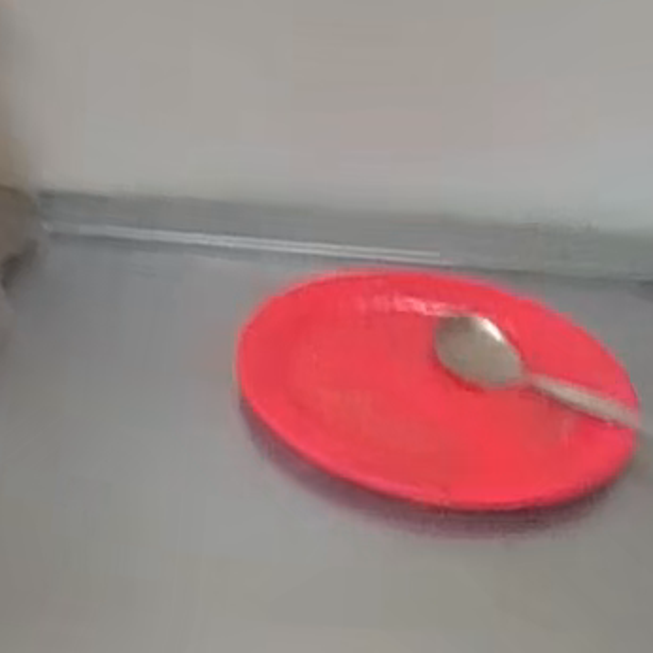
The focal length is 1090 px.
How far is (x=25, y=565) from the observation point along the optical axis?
2.501 feet

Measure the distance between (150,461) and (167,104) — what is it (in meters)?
0.320

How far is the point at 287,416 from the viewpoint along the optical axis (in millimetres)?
785

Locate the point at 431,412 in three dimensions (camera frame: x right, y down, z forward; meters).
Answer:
(0.075, 0.062, 0.782)

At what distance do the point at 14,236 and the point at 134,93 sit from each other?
162 millimetres

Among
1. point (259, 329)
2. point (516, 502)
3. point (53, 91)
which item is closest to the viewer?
point (516, 502)

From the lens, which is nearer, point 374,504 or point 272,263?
point 374,504

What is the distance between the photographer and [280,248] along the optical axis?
90.3 cm

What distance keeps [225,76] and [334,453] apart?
1.074 ft

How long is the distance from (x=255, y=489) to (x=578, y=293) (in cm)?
32.0

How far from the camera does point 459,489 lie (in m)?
0.728

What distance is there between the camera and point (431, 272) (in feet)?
2.874

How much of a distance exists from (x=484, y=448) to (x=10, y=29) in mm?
522

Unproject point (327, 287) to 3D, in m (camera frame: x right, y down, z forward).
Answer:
(0.000, -0.030, 0.857)

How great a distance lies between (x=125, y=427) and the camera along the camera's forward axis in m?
0.814

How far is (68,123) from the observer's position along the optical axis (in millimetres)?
989

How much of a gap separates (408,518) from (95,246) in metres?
0.366

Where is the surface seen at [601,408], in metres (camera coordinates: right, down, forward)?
(0.192, 0.058, 0.769)

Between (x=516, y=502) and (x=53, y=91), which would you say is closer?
(x=516, y=502)

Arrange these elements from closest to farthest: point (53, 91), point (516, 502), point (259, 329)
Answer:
point (516, 502), point (259, 329), point (53, 91)

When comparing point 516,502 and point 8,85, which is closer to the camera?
point 516,502

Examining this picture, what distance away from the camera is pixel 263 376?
0.816 m

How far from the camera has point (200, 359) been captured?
2.741 ft
